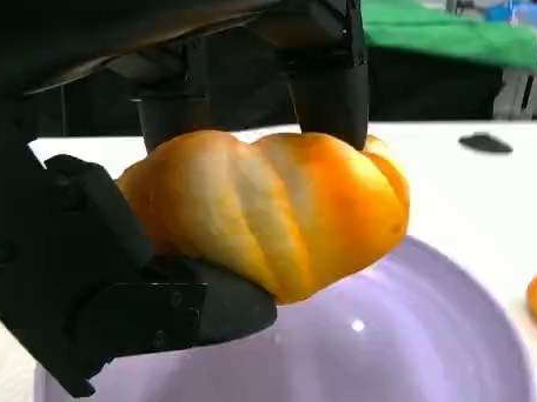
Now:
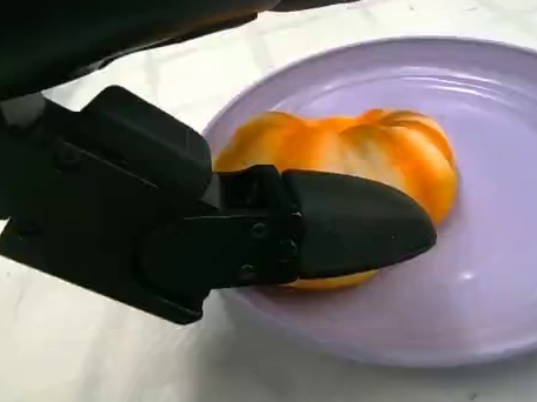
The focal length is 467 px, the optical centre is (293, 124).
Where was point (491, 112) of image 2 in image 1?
[385, 299]
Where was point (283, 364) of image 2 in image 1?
out of view
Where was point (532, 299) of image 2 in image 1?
out of view
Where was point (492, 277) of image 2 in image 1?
out of view
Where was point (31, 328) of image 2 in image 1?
out of view
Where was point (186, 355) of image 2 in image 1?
out of view
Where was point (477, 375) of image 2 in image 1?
out of view
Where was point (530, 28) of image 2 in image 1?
[440, 223]
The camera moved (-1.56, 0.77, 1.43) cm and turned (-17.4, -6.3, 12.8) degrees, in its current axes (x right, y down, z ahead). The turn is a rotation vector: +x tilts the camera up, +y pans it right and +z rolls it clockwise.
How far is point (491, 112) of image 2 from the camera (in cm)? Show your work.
Same point in image 1: (385, 299)
Lens distortion: small
Without the rotation = (385, 299) rotated by (17.4, 6.3, -12.8) degrees = (453, 124)
Parallax in x = 453 - 491 = -38 px
Pixels from centre = 453 - 293 = 160 px
Depth = (focal length * move right - pixels from centre * move ahead) / parallax = (467 * (-1.56) - 160 * 1.43) / (-38) = (-728.52 - 228.8) / (-38) = -957.32 / (-38) = 25.2 cm
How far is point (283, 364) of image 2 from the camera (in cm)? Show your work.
Same point in image 1: out of view, so can't triangulate
Depth ≈ 16.1 cm
